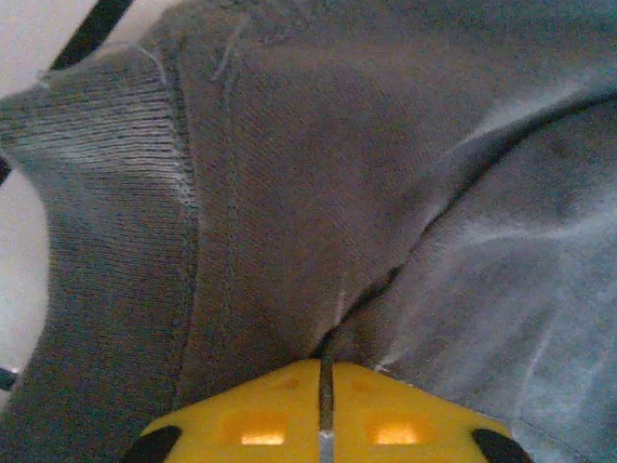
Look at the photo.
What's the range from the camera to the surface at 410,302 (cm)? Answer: It's about 9.4 cm away.
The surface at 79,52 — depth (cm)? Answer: That's 6.5 cm.
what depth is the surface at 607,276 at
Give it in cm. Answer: 10.8 cm or so.
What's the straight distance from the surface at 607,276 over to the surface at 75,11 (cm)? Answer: About 12.9 cm, straight-line.
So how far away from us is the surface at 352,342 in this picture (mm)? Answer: The surface at 352,342 sits about 92 mm away.
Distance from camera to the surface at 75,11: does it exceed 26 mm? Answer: yes
